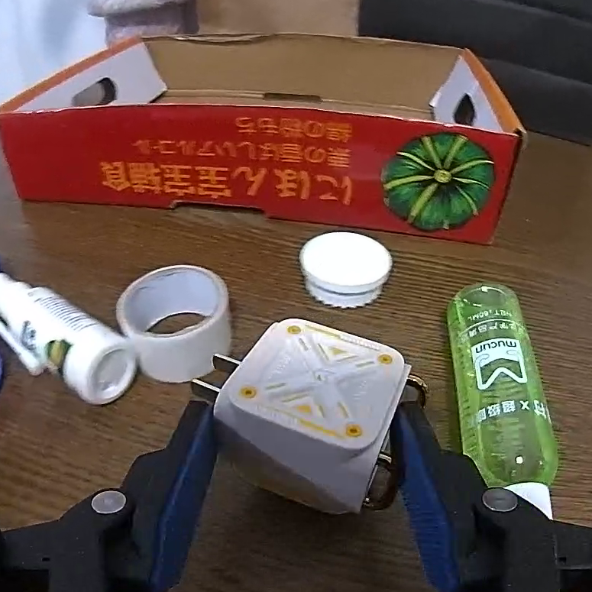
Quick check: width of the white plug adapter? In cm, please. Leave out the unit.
4.2
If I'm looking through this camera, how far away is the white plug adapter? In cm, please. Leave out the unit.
10.8
